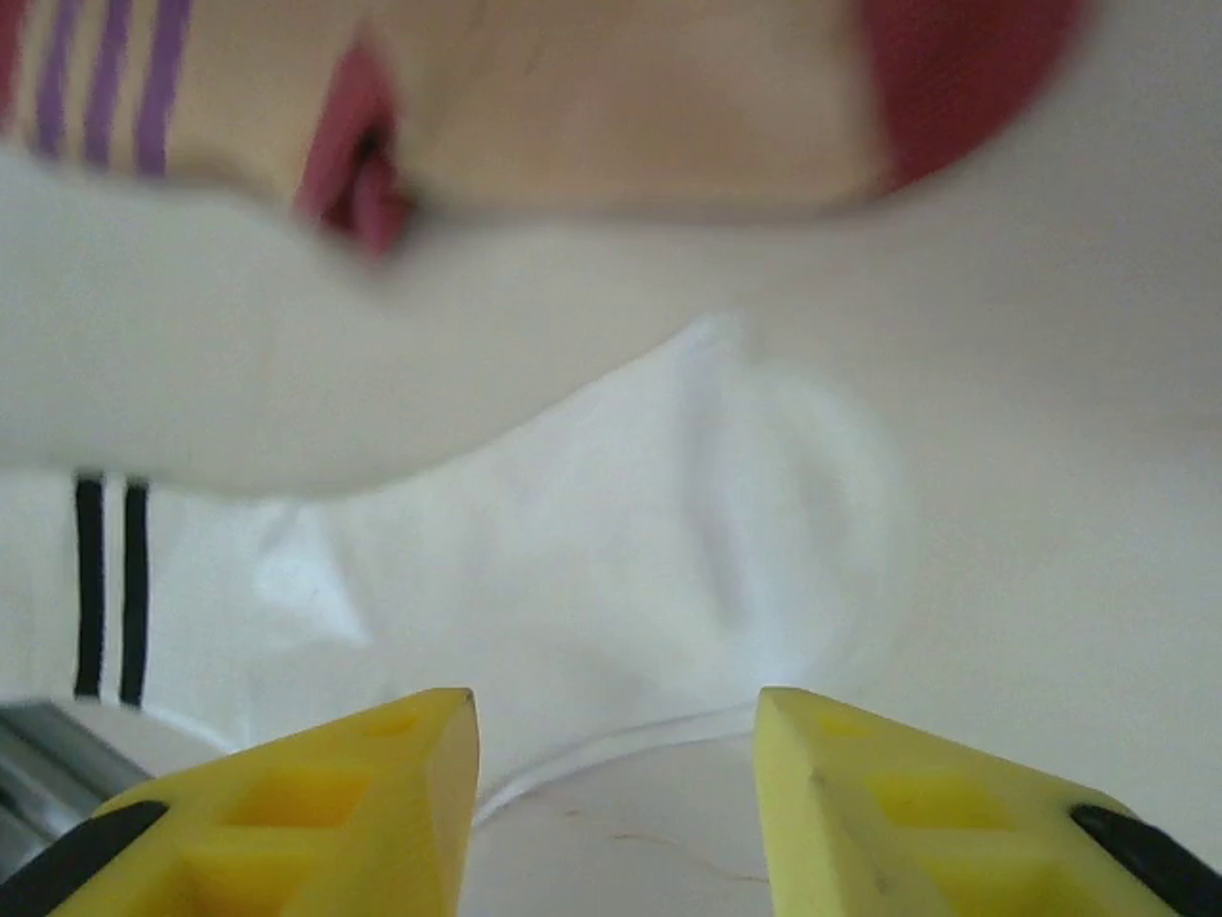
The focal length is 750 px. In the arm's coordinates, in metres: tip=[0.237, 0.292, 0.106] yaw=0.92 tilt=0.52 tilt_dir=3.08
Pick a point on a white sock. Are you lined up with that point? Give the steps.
White sock: at (631, 518)
Where the gripper would land: (730, 586)
Error right in the image: about -0.024 m
Error up in the image: about 0.015 m
Image right, in the arm's axes = (cos(yaw), sin(yaw)) = (cos(0.92), sin(0.92)) = (0.606, 0.796)
Image up, in the arm's axes = (-sin(yaw), cos(yaw)) = (-0.796, 0.606)
Move = error right * image right + error up * image up = -0.024 * (0.606, 0.796) + 0.015 * (-0.796, 0.606) = (-0.026, -0.010) m
New position = tip + move = (0.237, 0.292) + (-0.026, -0.010) = (0.211, 0.282) m
Length of the move = sqrt((-0.026)^2 + (-0.010)^2) = 0.028 m
Lined up (within 0.02 m)? 0.028 >= 0.02, so no
